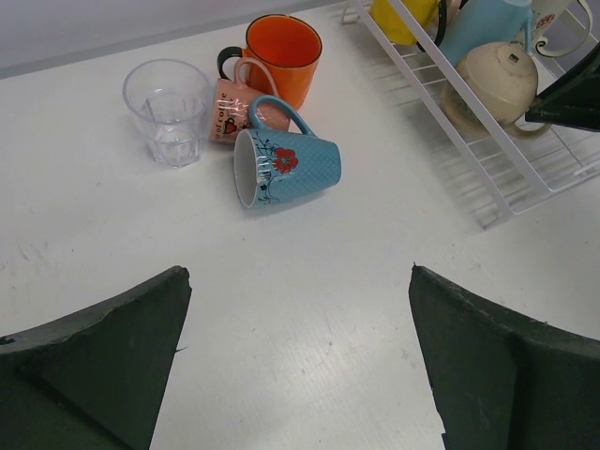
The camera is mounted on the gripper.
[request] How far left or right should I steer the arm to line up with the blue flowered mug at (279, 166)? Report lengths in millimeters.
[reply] 23mm left
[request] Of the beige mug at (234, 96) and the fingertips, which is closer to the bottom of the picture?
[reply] The fingertips
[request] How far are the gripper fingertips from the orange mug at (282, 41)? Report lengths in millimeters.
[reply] 399mm
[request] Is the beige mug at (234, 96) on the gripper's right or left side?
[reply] Left
